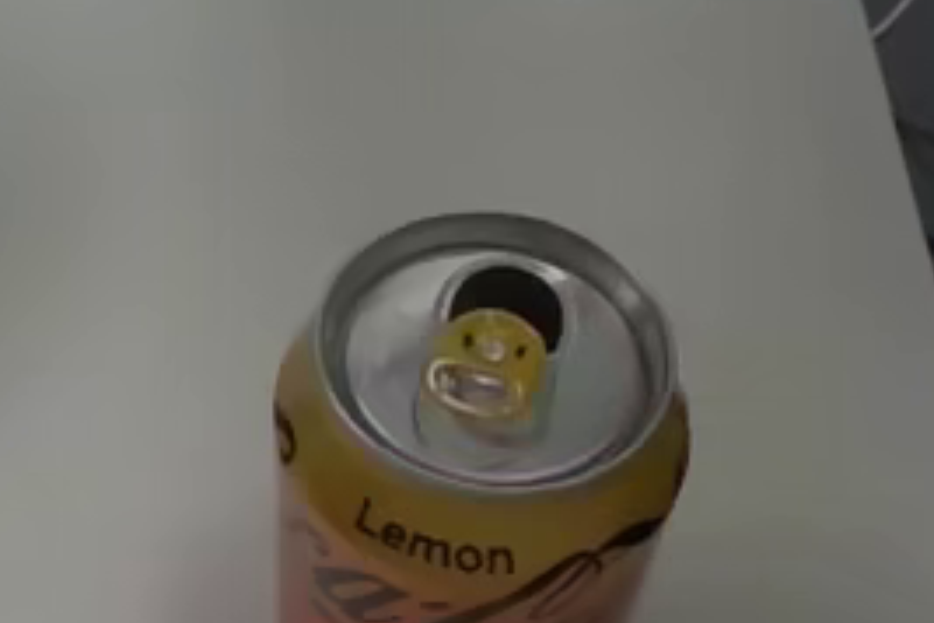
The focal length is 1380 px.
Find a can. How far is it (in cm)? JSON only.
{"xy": [473, 470], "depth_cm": 19.6}
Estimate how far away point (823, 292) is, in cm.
39.1
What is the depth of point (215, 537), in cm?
32.7
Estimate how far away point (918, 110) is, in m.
1.666
